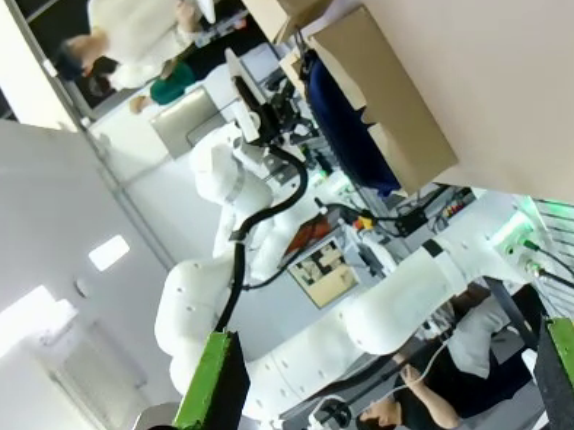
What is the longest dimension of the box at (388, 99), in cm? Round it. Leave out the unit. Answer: 24
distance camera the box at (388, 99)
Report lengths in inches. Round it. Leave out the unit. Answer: 26
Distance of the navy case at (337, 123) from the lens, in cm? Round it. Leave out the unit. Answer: 68
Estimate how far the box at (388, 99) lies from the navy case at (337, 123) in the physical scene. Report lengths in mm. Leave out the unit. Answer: 75
